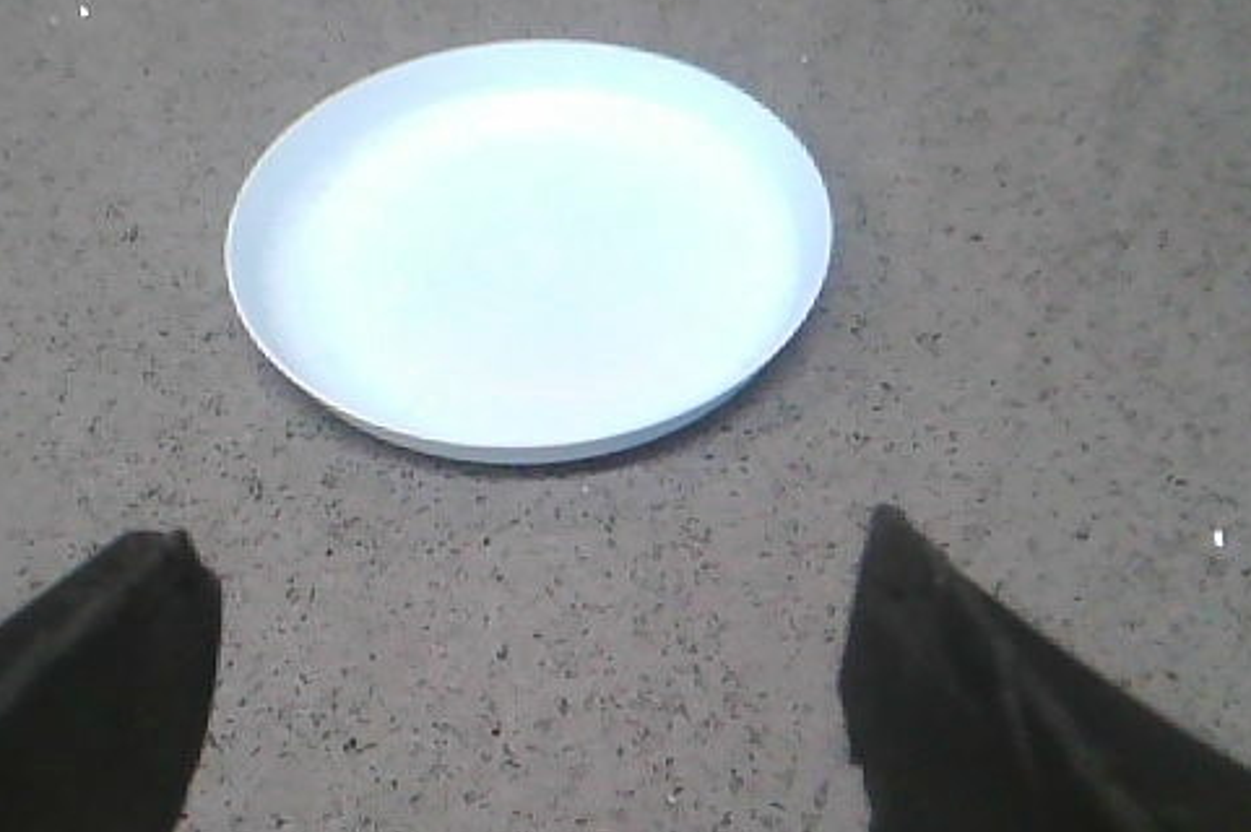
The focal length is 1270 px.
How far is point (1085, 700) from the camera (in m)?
0.084
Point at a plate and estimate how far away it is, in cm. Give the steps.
Location: (524, 250)
Endpoints: (227, 253), (828, 253)
Span in pixels = 828 - 227 = 601 px
Physical span ≈ 17.9 cm
Distance from the camera = focal length · physical span / span in pixels = 1270 · 17.9 / 601 = 37.8 cm
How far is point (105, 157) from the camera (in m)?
0.453
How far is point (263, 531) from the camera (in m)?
0.338
